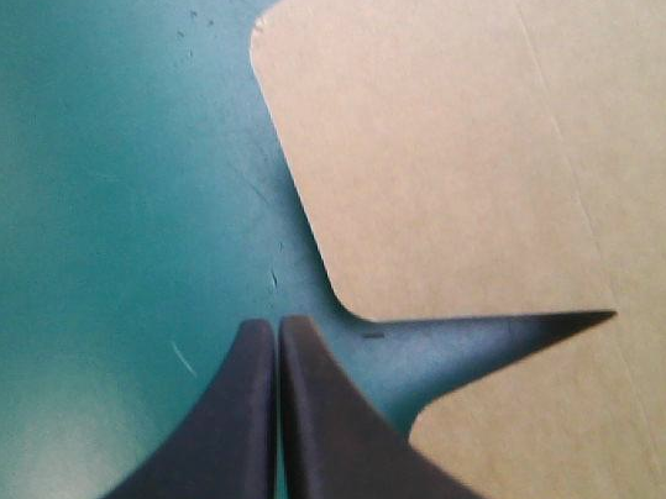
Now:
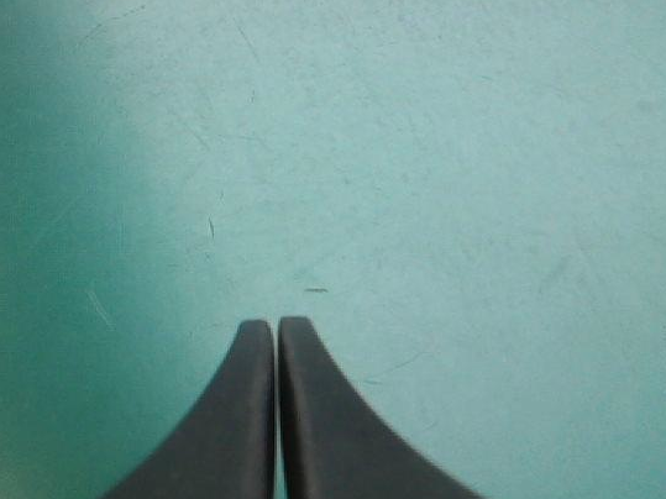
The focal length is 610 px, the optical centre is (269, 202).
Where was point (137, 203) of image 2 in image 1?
[206, 258]
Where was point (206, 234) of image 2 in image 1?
[270, 285]
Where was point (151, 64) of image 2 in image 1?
[205, 116]
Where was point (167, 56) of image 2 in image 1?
[220, 105]
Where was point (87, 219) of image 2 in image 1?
[163, 276]
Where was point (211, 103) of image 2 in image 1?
[265, 153]
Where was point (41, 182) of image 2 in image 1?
[119, 242]
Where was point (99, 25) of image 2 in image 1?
[153, 76]
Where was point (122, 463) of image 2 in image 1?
hidden
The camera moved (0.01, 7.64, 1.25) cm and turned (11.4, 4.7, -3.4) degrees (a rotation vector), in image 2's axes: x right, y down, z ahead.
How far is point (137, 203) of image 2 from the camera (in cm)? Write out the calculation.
Match in image 1: (206, 258)
Lens distortion: small
Without the rotation = (206, 258) rotated by (-11.4, -4.7, 3.4) degrees = (144, 380)
Disparity in y = 380 - 203 = 177 px
Pixels from centre = 380 - 202 = 178 px
Depth = (focal length * move down - pixels from centre * move ahead) / disparity = (610 * 7.64 - 178 * 1.25) / 177 = (4660.4 - 222.5) / 177 = 4437.9 / 177 = 25.1 cm
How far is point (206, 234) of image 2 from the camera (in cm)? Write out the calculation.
Match in image 1: (270, 285)
Lens distortion: small
Without the rotation = (270, 285) rotated by (-11.4, -4.7, 3.4) degrees = (210, 413)
Disparity in y = 413 - 234 = 179 px
Pixels from centre = 413 - 202 = 211 px
Depth = (focal length * move down - pixels from centre * move ahead) / disparity = (610 * 7.64 - 211 * 1.25) / 179 = (4660.4 - 263.75) / 179 = 4396.65 / 179 = 24.6 cm
